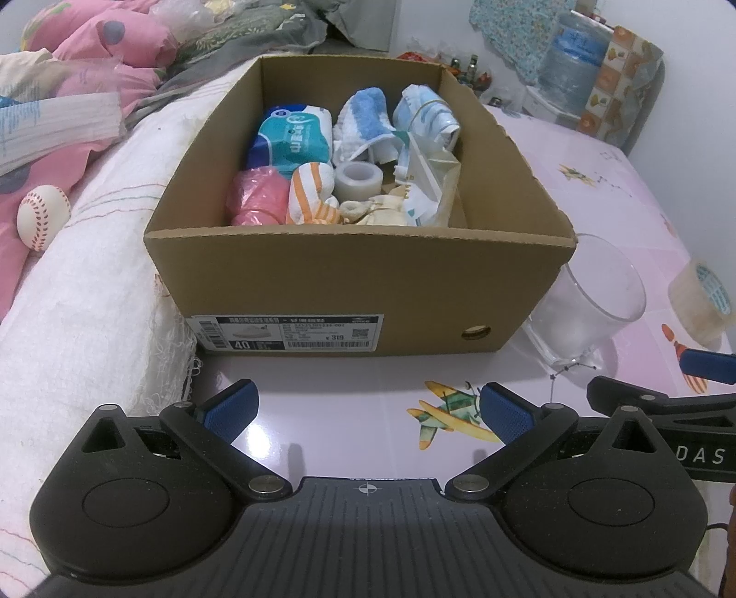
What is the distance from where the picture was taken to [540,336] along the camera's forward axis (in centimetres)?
23.2

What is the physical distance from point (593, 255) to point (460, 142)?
161 mm

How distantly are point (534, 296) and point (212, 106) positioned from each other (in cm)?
35.7

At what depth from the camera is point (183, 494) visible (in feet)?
0.170

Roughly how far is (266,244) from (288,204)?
125mm

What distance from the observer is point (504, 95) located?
139.7 centimetres

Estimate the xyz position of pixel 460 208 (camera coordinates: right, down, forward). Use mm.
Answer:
(82, -87, 298)

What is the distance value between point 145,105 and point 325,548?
49.6 centimetres

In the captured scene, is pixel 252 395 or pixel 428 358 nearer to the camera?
pixel 252 395

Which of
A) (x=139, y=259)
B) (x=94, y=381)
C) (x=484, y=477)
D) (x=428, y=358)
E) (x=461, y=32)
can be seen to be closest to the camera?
(x=484, y=477)

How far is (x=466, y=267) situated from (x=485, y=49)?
8.123 ft

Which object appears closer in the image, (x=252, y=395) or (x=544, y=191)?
(x=252, y=395)

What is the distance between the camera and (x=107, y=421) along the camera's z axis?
7.1cm

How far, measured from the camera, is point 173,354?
0.535ft

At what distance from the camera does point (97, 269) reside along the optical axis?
0.161m

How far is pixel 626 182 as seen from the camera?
1.487 ft

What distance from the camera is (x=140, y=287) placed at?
162mm

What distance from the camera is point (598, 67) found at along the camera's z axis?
0.767 m

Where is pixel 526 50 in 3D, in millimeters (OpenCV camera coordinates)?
(836, -1356, 1335)

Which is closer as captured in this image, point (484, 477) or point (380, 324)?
point (484, 477)

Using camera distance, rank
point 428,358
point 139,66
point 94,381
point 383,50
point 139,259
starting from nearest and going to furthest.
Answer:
point 94,381
point 139,259
point 428,358
point 139,66
point 383,50

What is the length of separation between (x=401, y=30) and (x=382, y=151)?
2534 mm

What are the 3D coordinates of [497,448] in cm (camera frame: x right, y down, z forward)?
(8.1, 9.2, 19.6)
